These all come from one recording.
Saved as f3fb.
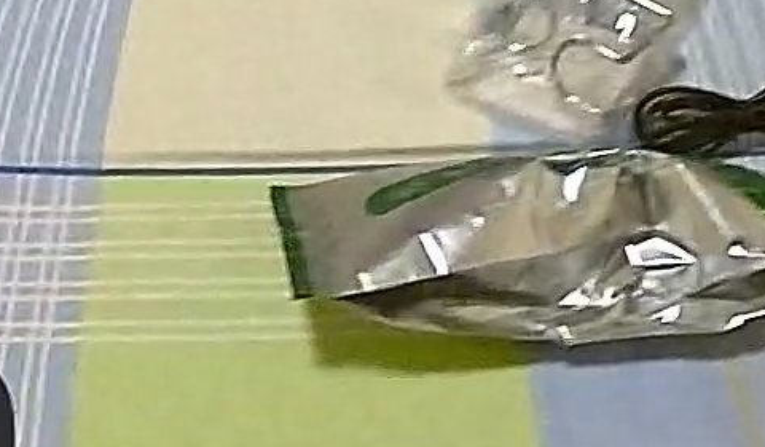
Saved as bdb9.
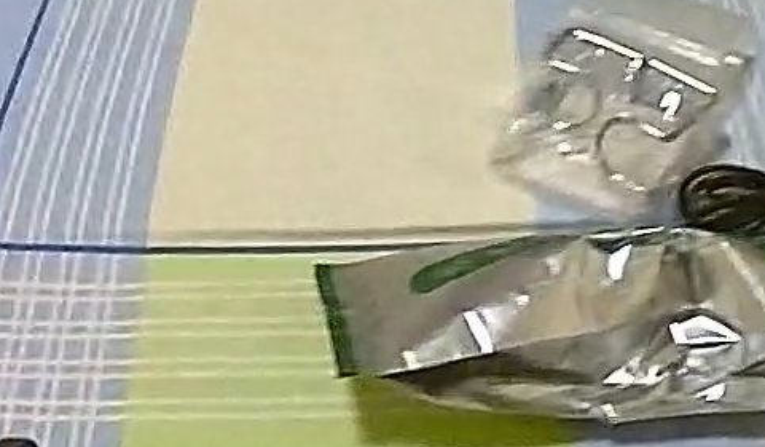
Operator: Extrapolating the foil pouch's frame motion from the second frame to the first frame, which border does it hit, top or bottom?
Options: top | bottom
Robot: top
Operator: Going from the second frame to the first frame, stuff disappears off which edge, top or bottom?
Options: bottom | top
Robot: top
